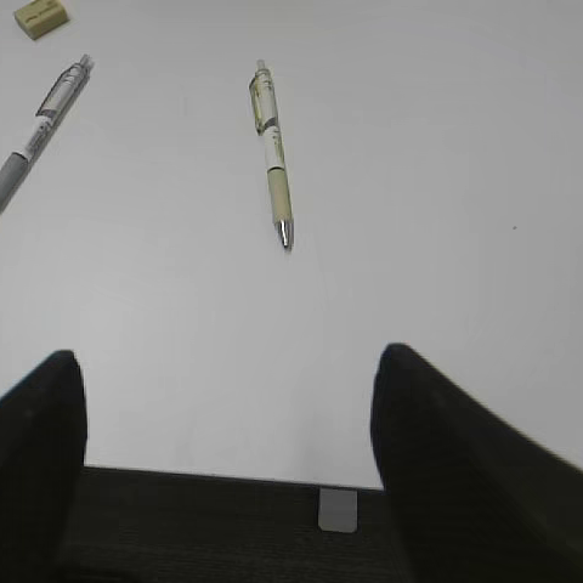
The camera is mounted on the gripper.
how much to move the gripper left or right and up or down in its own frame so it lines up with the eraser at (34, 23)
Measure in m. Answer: You'd move 0.132 m left and 0.056 m up.
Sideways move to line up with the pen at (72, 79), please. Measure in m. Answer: Roughly 0.101 m left.
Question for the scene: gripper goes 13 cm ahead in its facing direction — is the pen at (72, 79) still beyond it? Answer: Yes.
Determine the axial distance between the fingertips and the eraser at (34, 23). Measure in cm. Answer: 35.9 cm in the pointing direction.
